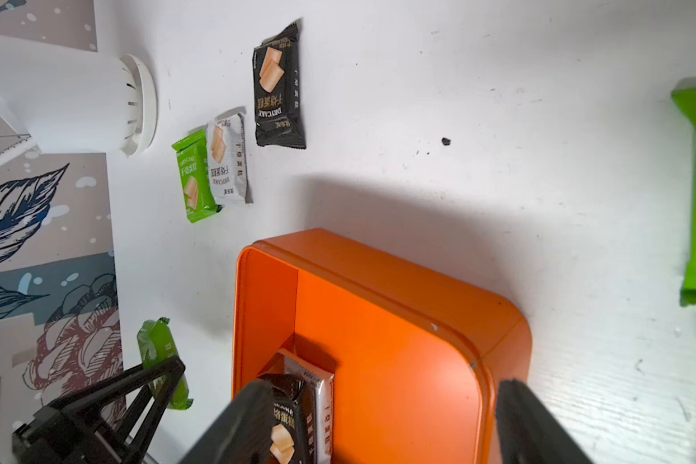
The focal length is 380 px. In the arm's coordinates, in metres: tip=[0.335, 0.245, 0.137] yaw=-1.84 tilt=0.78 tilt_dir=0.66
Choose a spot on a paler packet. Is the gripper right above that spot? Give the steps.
Paler packet: pixel (324, 406)
Spot straight below the gripper: (533, 285)
Gap right in the picture ~ -0.142 m
Gap up in the picture ~ -0.107 m
Picture right, in the arm's axes = (cos(yaw), sin(yaw)) = (cos(-1.84), sin(-1.84)) = (-0.266, -0.964)
Picture up, in the arm's axes = (-sin(yaw), cos(yaw)) = (0.964, -0.266)
Move = gap right * picture right + gap up * picture up = -0.142 * (-0.266, -0.964) + (-0.107) * (0.964, -0.266) = (-0.065, 0.165) m
Target = tip + move = (0.335, 0.245) + (-0.065, 0.165) = (0.270, 0.410) m
Distance to move = sqrt((-0.065)**2 + 0.165**2) = 0.177 m
Lined up (within 0.02 m)? 0.177 >= 0.02, so no
